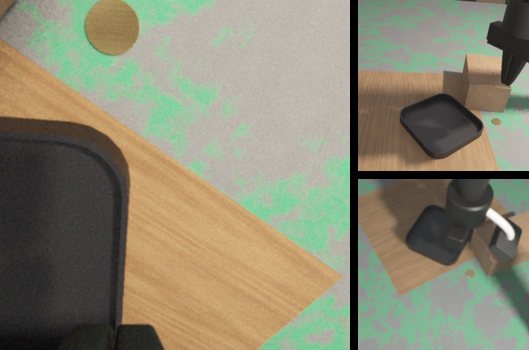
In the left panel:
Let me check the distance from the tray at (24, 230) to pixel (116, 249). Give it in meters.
0.048 m.
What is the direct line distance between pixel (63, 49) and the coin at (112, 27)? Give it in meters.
0.024 m.
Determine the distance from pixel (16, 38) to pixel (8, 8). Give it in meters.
0.012 m.
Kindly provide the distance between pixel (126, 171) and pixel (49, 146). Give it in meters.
0.038 m.
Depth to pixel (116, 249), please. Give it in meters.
0.239 m.
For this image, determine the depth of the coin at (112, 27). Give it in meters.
0.190 m.
